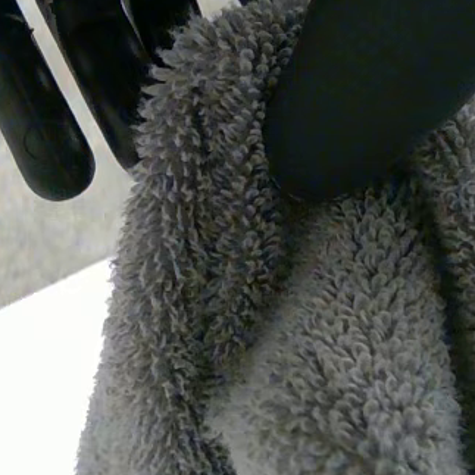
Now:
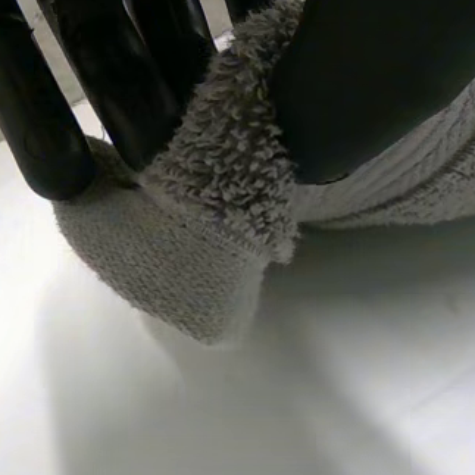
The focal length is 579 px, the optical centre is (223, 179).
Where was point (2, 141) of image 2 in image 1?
[0, 309]
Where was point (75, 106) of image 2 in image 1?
[73, 274]
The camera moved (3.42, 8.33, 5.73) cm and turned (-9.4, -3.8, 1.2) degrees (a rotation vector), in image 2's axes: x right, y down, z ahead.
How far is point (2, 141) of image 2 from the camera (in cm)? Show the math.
Same point in image 1: (0, 309)
Lens distortion: small
Corrected for the turn = (0, 309) rotated by (9.4, 3.8, -1.2) degrees = (49, 214)
Shift in y = 214 - 141 = 73 px
Pixels from centre = 214 - 179 = 35 px
Depth = (focal length · move down - pixels from centre · move ahead) / shift = (579 · 8.33 - 35 · 5.73) / 73 = (4823.07 - 200.55) / 73 = 4622.52 / 73 = 63.3 cm
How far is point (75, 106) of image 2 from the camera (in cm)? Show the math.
Same point in image 1: (73, 274)
Lens distortion: small
Corrected for the turn = (73, 274) rotated by (9.4, 3.8, -1.2) degrees = (116, 180)
Shift in y = 180 - 106 = 74 px
Pixels from centre = 180 - 179 = 1 px
Depth = (focal length · move down - pixels from centre · move ahead) / shift = (579 · 8.33 - 1 · 5.73) / 74 = (4823.07 - 5.73) / 74 = 4817.34 / 74 = 65.1 cm
